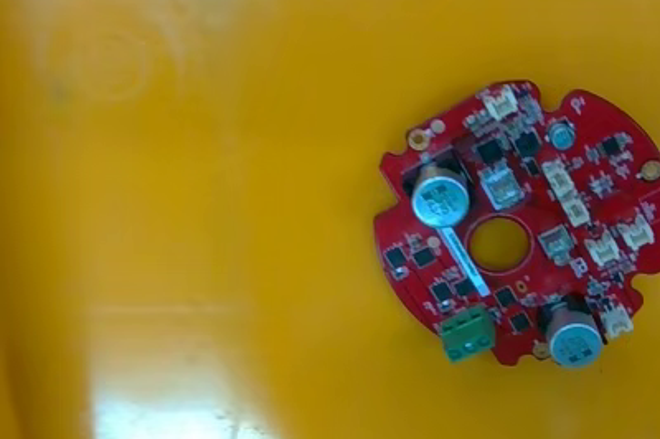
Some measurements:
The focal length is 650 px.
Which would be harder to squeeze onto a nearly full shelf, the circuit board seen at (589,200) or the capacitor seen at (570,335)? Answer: The circuit board.
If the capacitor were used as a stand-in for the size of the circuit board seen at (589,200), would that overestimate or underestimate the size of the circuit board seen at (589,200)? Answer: Underestimate.
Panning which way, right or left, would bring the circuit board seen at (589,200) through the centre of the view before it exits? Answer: Right.
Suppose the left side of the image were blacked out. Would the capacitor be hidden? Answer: No.
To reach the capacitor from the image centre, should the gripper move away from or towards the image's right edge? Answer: Towards.
